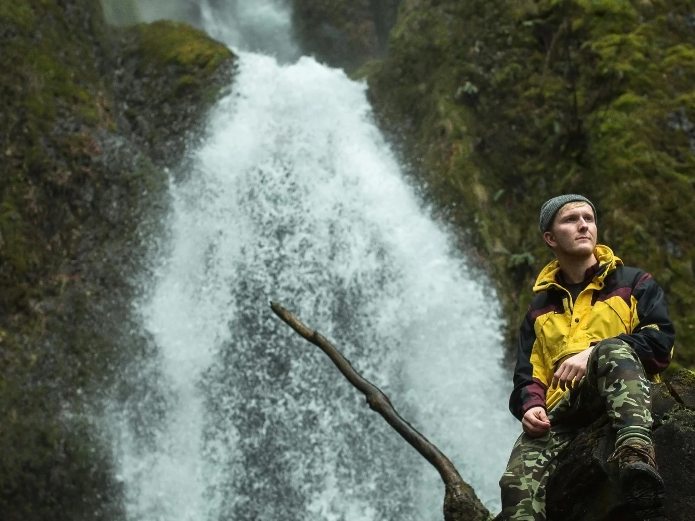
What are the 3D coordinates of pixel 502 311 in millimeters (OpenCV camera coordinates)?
(1844, 611, 9057)

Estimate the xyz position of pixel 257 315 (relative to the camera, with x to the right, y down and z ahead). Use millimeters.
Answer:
(-1110, 699, 9743)

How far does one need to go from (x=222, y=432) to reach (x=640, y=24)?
7561 mm

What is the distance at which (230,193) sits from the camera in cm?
1123

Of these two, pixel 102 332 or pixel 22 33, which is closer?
pixel 102 332

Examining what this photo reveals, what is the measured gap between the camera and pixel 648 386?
264 centimetres

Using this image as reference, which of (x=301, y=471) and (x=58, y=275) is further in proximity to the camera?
(x=58, y=275)

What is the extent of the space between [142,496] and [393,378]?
3.04 metres

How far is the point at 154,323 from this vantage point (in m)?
9.86

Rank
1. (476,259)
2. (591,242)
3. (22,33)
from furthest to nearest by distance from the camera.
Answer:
(22,33) → (476,259) → (591,242)

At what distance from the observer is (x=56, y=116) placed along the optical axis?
1156 centimetres

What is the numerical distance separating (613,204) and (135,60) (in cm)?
949

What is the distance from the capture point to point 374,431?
855 cm

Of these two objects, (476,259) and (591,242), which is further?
(476,259)

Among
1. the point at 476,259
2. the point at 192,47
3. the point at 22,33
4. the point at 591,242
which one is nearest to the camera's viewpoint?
the point at 591,242

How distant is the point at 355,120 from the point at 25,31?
16.6 feet

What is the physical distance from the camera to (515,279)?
9.23 metres

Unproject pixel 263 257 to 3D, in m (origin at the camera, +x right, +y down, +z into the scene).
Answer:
(-1.09, -0.03, 10.32)

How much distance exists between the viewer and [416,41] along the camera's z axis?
12997 millimetres

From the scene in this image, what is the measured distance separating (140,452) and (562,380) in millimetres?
6800

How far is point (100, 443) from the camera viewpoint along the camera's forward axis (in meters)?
8.74

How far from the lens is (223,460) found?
338 inches

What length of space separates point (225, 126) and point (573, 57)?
211 inches
